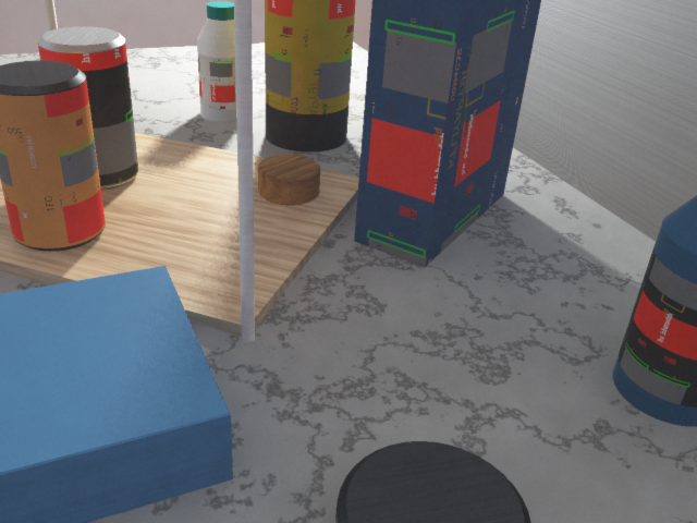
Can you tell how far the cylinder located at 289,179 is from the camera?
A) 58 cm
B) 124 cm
A) 58 cm
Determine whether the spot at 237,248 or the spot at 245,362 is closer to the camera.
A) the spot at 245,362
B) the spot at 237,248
A) the spot at 245,362
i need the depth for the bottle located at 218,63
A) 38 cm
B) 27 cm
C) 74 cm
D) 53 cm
C) 74 cm
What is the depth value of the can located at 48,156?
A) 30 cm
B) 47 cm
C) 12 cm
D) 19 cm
B) 47 cm
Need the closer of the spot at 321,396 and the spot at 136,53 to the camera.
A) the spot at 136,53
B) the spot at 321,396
B) the spot at 321,396
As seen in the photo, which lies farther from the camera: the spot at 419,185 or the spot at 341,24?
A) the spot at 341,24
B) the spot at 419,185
A) the spot at 341,24
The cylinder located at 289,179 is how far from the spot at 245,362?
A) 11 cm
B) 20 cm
B) 20 cm
